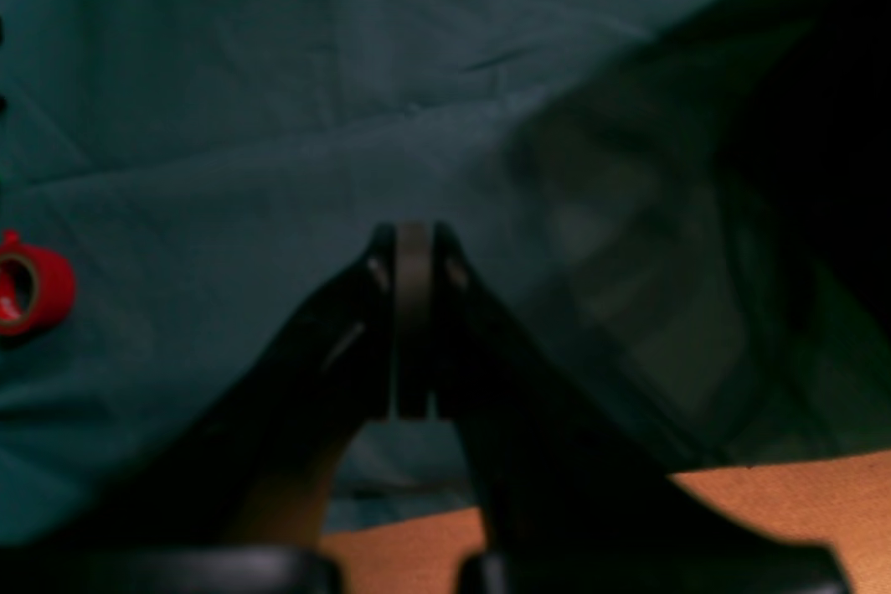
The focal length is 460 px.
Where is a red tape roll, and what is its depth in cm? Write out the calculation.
Position in the image: (26, 285)
Endpoints: (0, 334), (45, 249)
Size in the image = √((45 - 0)² + (334 - 249)²) = 96 px
True size ≈ 4.8 cm
Depth = focal length · true size / size in the image = 460 · 4.8 / 96 = 23.0 cm
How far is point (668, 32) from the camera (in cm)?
18.6
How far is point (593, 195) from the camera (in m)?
0.19
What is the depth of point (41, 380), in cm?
24.1
